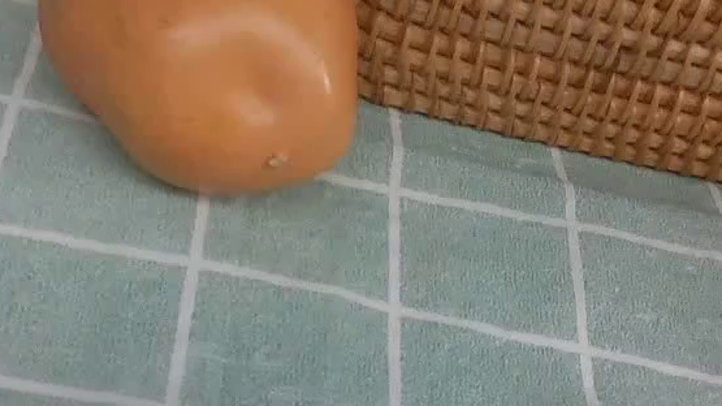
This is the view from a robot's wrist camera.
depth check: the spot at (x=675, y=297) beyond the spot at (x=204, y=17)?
Yes
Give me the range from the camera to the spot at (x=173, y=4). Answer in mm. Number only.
262
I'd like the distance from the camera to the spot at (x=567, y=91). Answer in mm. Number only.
320
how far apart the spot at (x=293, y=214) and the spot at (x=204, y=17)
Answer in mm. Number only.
60
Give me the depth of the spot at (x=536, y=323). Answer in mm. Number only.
299
